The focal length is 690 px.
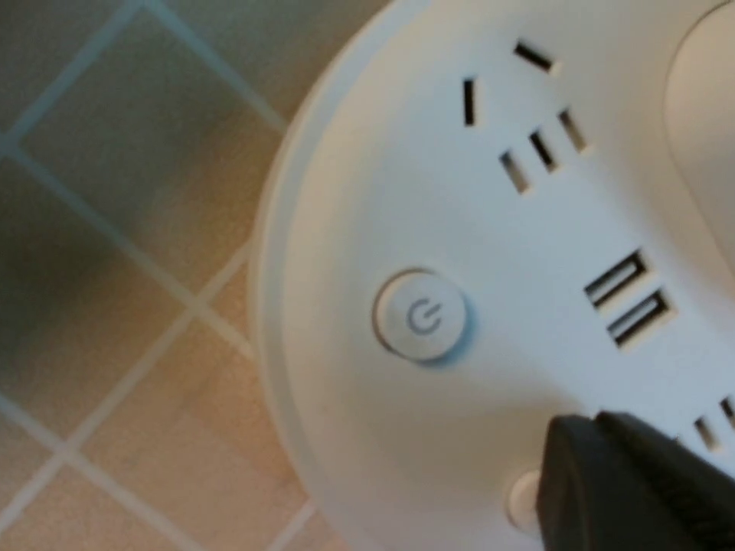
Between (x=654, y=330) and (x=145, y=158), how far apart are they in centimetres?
10.0

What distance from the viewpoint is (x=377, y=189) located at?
4.42 inches

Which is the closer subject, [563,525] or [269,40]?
[563,525]

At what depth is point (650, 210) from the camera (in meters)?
0.124

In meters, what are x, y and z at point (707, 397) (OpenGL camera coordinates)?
(0.062, -0.022, -0.132)

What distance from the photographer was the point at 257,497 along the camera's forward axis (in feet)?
0.477

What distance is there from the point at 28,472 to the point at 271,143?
3.20 inches

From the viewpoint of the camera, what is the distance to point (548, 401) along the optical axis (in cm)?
12.3

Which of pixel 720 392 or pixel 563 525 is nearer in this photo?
pixel 563 525

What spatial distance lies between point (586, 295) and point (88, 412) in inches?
3.82

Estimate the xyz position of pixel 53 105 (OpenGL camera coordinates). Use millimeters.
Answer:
(-59, 32, -128)

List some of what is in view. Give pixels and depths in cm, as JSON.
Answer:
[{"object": "power button", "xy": [419, 314], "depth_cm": 11.5}]

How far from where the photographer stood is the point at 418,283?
115 millimetres

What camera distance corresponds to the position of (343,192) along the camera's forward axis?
0.112 metres

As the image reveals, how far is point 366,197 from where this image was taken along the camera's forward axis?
112 mm

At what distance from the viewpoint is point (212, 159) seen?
5.36 inches

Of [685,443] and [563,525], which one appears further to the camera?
[685,443]

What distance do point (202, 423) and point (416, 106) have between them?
77 millimetres
